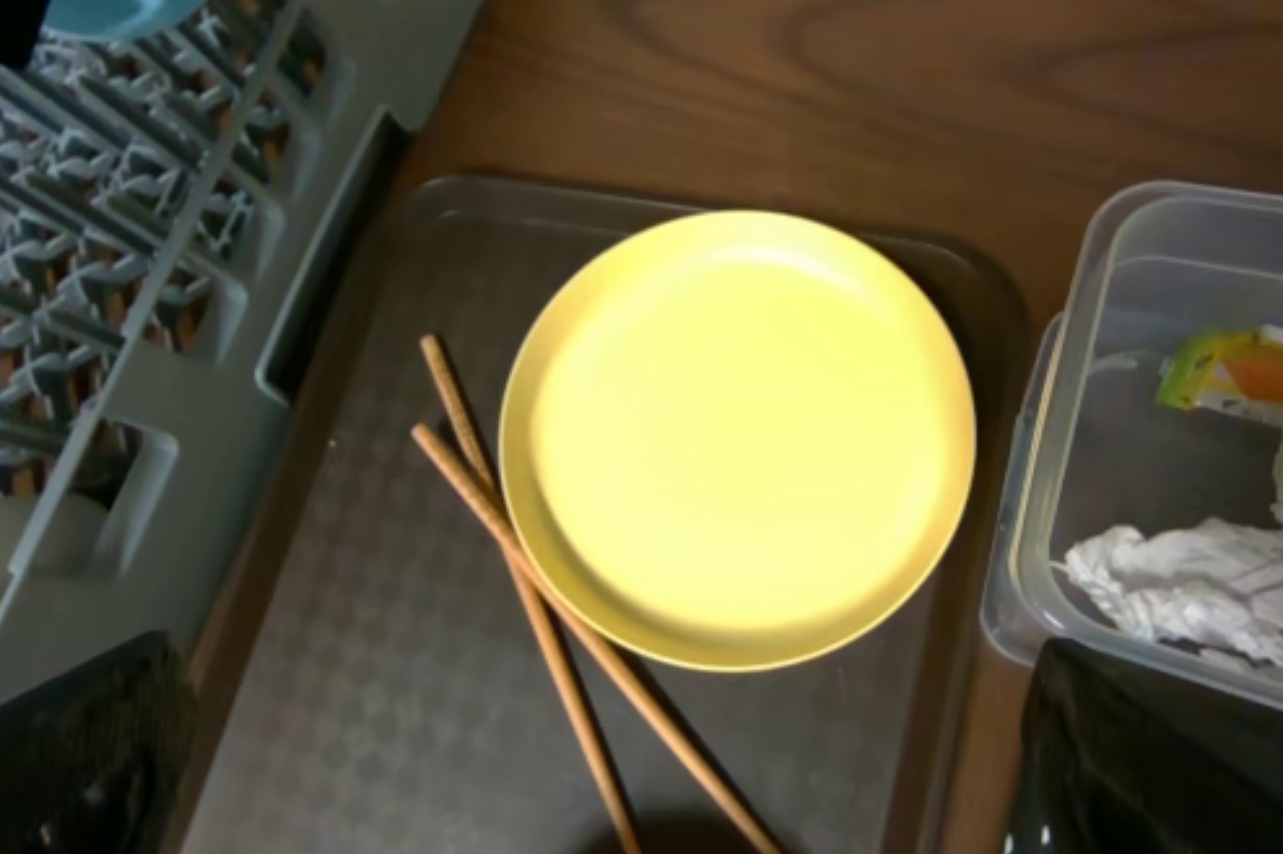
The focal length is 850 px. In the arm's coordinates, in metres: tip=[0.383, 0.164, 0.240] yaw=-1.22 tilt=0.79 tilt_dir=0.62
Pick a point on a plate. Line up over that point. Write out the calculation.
Plate: pixel (741, 403)
Going straight down, the gripper lands at: (770, 692)
Gap right in the picture ≈ -0.005 m
Gap up in the picture ≈ 0.114 m
Picture right, in the arm's axes = (cos(yaw), sin(yaw)) = (cos(-1.22), sin(-1.22)) = (0.344, -0.939)
Picture up, in the arm's axes = (-sin(yaw), cos(yaw)) = (0.939, 0.344)
Move = gap right · picture right + gap up · picture up = -0.005 · (0.344, -0.939) + 0.114 · (0.939, 0.344) = (0.105, 0.044) m
Goal = tip + move = (0.383, 0.164) + (0.105, 0.044) = (0.488, 0.208) m
Distance to move = √(0.105² + 0.044²) = 0.114 m
Already lined up (within 0.02 m)? 0.114 ≥ 0.02, so no
